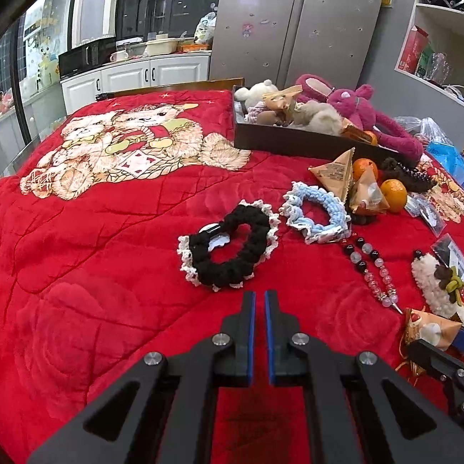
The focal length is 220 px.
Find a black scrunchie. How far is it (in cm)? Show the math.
Position in the image: (221, 274)
Endpoints: (196, 270), (269, 225)
Size in the image = sqrt((269 - 196)^2 + (270 - 225)^2) = 86 px
True size ≈ 5.5 cm
Distance from the camera = focal length * true size / size in the image = 220 * 5.5 / 86 = 14.1 cm
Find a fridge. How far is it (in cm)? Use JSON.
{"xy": [272, 50], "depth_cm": 87.3}
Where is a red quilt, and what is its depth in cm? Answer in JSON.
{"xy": [86, 289], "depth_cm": 12.0}
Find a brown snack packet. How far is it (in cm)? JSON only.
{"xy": [367, 200], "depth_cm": 19.0}
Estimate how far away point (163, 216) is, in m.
0.176
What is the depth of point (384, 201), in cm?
20.0
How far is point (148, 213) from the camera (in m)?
0.176
